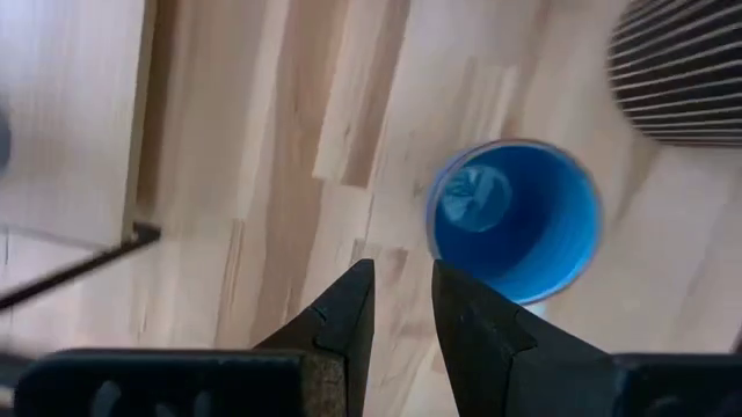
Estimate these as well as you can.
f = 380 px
In the camera's view, would moving the gripper a little to the left bring it sideways nearer to the blue mug at column 516, row 220? Format: JSON
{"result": "no"}
Should someone behind the camera, looking the same way, grab the striped plant pot at column 684, row 70 with their right or left hand to avoid reaching across their body? Format: JSON
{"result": "right"}
Which side of the photo is the blue mug at column 516, row 220 on, right or left? Format: JSON
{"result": "right"}
